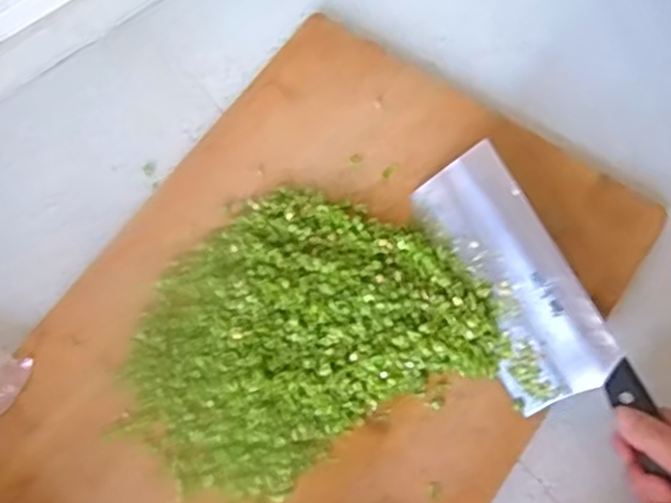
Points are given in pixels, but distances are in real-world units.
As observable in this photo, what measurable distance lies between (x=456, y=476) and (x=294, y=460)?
115 millimetres

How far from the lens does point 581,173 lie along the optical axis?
1.760 ft

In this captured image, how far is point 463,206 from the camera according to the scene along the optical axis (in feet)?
1.64

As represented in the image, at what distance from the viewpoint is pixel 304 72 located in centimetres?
58.0

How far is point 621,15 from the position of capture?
0.62m

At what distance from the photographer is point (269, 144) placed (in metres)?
0.55

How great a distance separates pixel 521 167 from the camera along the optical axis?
53.8 centimetres

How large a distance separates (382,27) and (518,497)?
0.43 metres

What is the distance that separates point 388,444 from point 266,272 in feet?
0.50

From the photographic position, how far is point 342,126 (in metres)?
0.56

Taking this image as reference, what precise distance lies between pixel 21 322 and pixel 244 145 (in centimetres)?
23.2

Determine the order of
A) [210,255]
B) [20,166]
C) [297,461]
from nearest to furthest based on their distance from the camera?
[297,461]
[210,255]
[20,166]

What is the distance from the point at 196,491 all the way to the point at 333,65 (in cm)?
36.8

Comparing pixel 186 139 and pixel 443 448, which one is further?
pixel 186 139

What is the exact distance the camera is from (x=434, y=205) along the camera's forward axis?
512 millimetres

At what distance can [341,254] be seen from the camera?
0.50m

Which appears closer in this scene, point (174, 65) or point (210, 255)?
point (210, 255)

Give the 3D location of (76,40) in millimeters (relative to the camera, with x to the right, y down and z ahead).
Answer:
(-232, -187, 583)

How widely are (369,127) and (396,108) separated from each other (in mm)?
27

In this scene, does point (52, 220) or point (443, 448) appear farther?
point (52, 220)

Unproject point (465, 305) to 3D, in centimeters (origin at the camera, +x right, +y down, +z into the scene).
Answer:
(9.3, 4.0, 47.9)

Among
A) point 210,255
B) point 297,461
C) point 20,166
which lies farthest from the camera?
point 20,166

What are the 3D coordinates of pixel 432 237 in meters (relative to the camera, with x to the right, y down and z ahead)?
(0.074, -0.010, 0.515)
